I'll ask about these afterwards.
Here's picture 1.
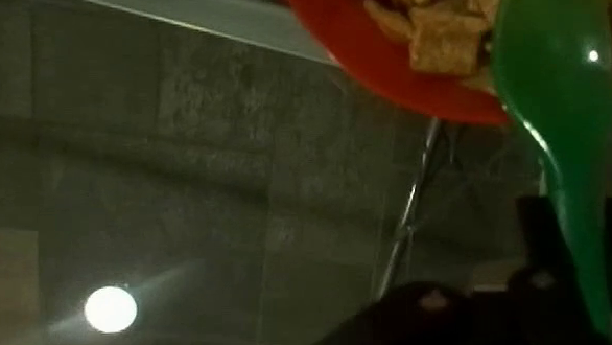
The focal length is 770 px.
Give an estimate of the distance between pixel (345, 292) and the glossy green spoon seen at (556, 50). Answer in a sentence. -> The Euclidean distance from pixel (345, 292) to the glossy green spoon seen at (556, 50) measures 1015 millimeters.
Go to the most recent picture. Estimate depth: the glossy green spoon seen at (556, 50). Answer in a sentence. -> The estimated depth of the glossy green spoon seen at (556, 50) from the camera is 161 millimeters.
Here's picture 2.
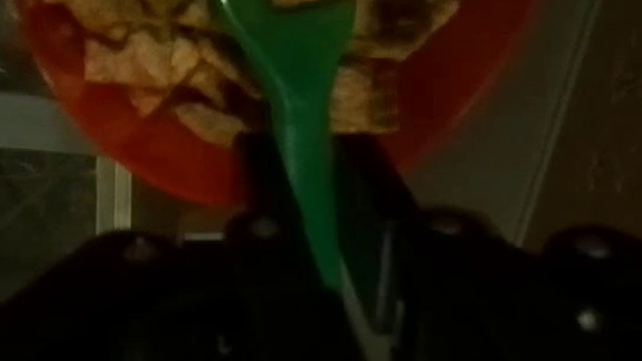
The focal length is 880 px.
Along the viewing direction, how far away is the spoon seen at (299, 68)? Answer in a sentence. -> In this image, the depth of the spoon seen at (299, 68) is roughly 172 millimeters.
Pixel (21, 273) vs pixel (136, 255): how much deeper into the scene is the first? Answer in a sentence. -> The depth of pixel (21, 273) exceeds that of pixel (136, 255) by 918 millimeters.
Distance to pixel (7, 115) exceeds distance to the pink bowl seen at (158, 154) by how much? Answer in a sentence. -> Subtracting the depth of the pink bowl seen at (158, 154) from that of pixel (7, 115) gives 35 millimeters.
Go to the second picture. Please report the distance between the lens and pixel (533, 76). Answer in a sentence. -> From the lens, pixel (533, 76) is about 301 millimeters away.
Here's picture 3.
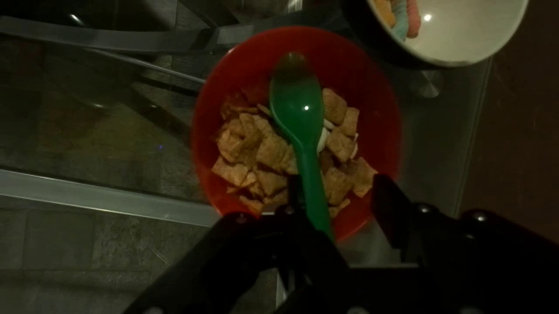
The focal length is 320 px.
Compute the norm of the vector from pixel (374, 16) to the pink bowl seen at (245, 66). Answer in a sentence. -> As the crow flies, pixel (374, 16) to the pink bowl seen at (245, 66) is 74 millimeters.
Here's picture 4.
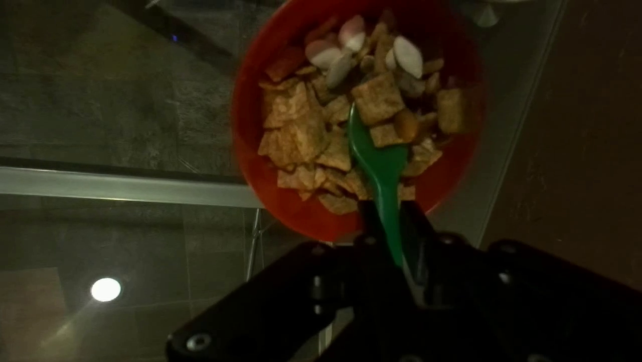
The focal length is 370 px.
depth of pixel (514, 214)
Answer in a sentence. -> Along the camera's viewing axis, pixel (514, 214) is 340 millimeters out.
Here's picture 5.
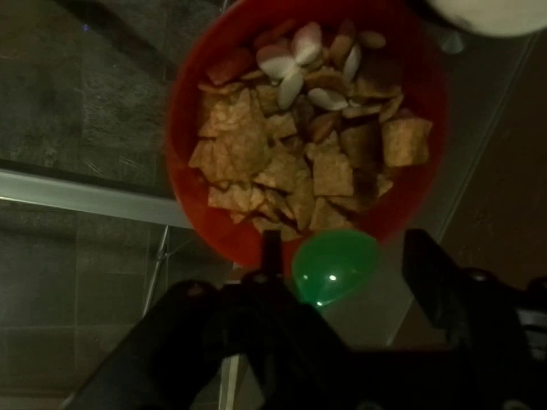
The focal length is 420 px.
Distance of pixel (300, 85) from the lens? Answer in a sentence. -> The distance between the lens and pixel (300, 85) is 184 millimeters.
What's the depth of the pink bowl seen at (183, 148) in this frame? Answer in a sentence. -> From where the picture was taken, the pink bowl seen at (183, 148) is about 173 millimeters away.
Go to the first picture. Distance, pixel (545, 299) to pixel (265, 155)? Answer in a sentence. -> The distance separating pixel (545, 299) and pixel (265, 155) is roughly 976 millimeters.
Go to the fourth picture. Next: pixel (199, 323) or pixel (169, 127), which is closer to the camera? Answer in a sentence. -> Of the two, pixel (199, 323) and pixel (169, 127), the one nearest the camera is pixel (199, 323).
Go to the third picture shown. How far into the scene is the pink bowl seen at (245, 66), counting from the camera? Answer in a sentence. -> The pink bowl seen at (245, 66) is at a depth of 183 millimeters.
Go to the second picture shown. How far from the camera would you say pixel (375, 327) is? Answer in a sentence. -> The distance between the lens and pixel (375, 327) is 151 millimeters.
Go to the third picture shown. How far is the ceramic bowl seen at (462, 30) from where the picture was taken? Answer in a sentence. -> The depth of the ceramic bowl seen at (462, 30) is 210 millimeters.
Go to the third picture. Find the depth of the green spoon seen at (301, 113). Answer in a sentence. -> The camera is separated from the green spoon seen at (301, 113) by 188 millimeters.
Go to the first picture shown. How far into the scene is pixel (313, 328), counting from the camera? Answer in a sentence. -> Pixel (313, 328) appears at a camera distance of 1184 millimeters.
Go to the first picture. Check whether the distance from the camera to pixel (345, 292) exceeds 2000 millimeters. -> no
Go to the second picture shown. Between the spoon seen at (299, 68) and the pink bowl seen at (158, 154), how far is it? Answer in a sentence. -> A string stretched from the pink bowl seen at (158, 154) to the spoon seen at (299, 68) would measure 35 millimeters.
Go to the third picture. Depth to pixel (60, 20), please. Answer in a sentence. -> Seen from the camera, pixel (60, 20) lies at a depth of 823 millimeters.
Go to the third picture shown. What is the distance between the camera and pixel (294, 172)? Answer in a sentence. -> The distance between the lens and pixel (294, 172) is 188 millimeters.
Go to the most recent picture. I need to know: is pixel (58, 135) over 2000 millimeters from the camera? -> no
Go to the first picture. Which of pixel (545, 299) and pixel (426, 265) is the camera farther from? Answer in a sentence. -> Of pixel (545, 299) and pixel (426, 265), the one sitting further away is pixel (426, 265).
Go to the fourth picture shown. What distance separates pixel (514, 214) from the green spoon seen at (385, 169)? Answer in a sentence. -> The green spoon seen at (385, 169) lies at a distance from pixel (514, 214) of about 234 millimeters.
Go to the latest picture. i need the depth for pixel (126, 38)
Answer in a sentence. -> The camera is separated from pixel (126, 38) by 847 millimeters.
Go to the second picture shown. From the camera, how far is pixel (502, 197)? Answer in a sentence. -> In camera coordinates, pixel (502, 197) has a depth of 312 millimeters.
